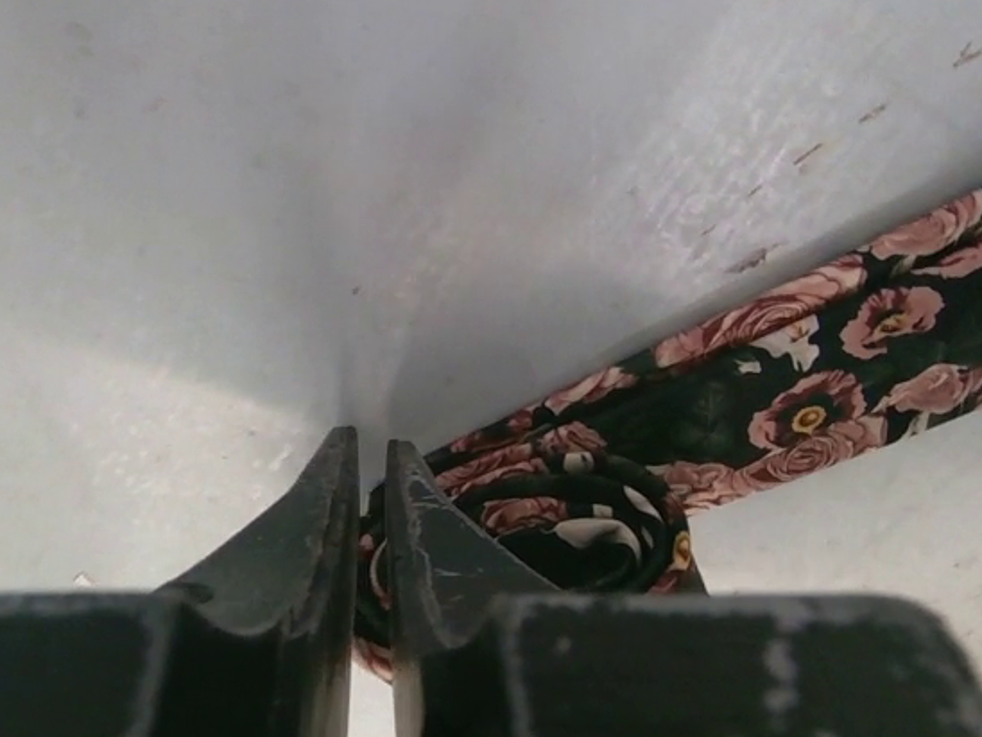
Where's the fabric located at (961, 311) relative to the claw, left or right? right
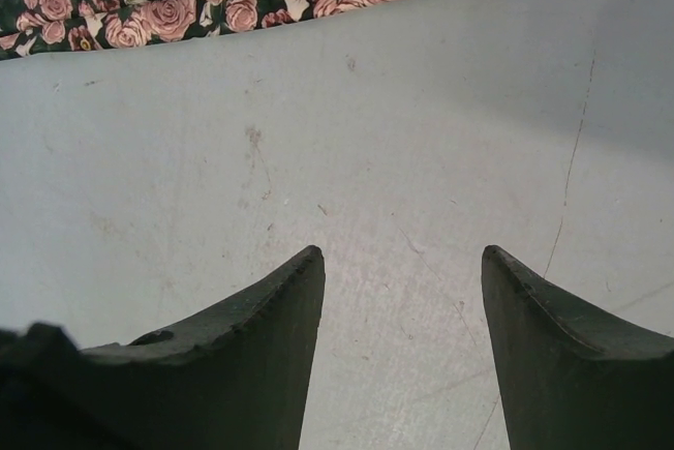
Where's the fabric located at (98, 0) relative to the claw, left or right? left
